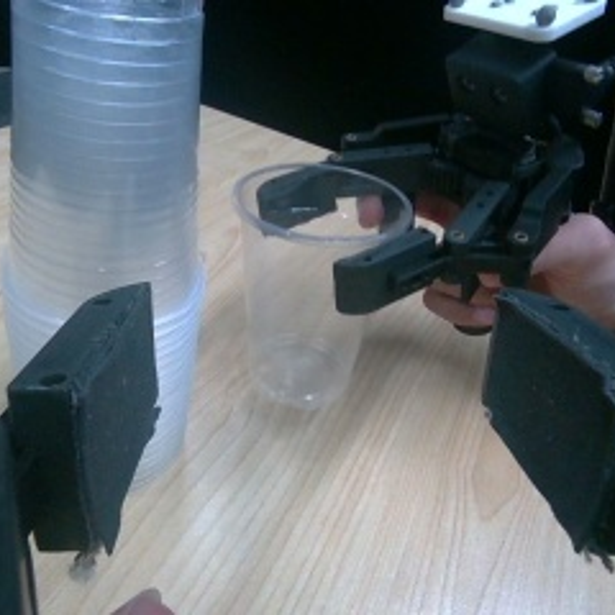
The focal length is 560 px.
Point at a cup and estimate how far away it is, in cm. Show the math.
Position in the image: (303, 201)
Opposite edges: (322, 165), (322, 406)
Apparent size = 406 - 165 = 241 px
Real size: about 11.0 cm
Depth = focal length * real size / apparent size = 560 * 11.0 / 241 = 25.6 cm
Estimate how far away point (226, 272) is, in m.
0.381
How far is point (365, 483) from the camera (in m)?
0.259
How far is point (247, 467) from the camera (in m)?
0.254
